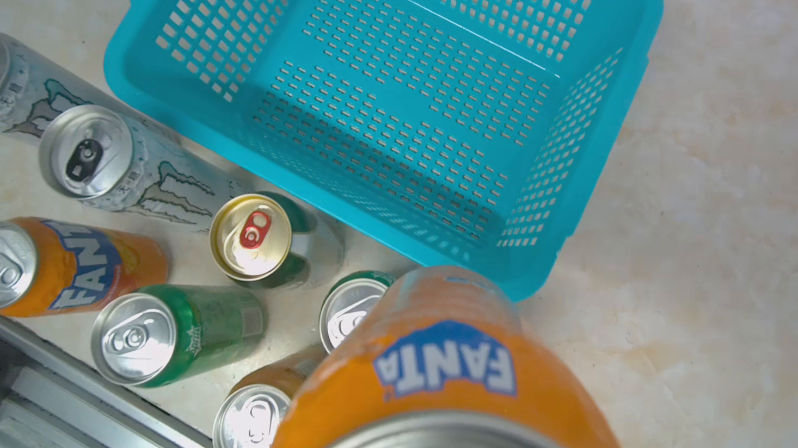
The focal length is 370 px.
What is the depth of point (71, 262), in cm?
25.5
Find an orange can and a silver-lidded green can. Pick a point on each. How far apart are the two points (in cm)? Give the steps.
Orange can: pixel (28, 267), depth ≈ 23.9 cm
Silver-lidded green can: pixel (170, 333), depth ≈ 23.8 cm
Offset across the image ≈ 10.3 cm
Depth offset = 23.9 - 23.8 = 0.1 cm
Total distance = √(offset across the image² + depth offset²) = √(10.3² + 0.1²) = 10.3 cm
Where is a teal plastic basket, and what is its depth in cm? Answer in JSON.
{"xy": [398, 47], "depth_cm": 37.6}
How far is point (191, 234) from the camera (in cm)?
35.8
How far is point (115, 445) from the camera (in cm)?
33.1
